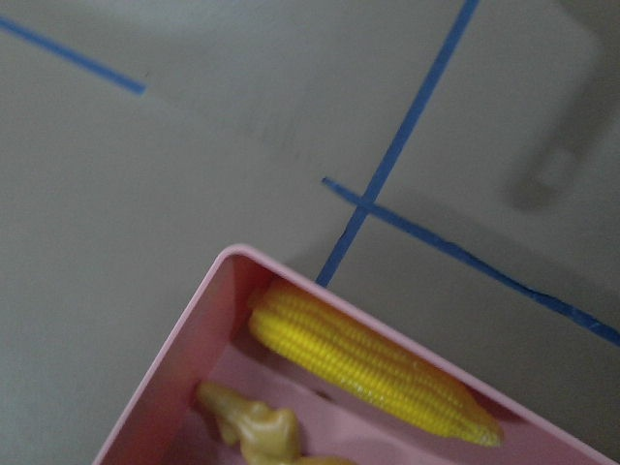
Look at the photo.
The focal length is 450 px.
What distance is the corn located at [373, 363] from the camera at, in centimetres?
~28.5 centimetres
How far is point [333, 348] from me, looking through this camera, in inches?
~11.4 inches
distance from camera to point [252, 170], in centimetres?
~35.9 centimetres
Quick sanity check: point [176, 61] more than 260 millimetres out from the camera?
Yes
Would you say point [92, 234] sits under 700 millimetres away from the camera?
Yes
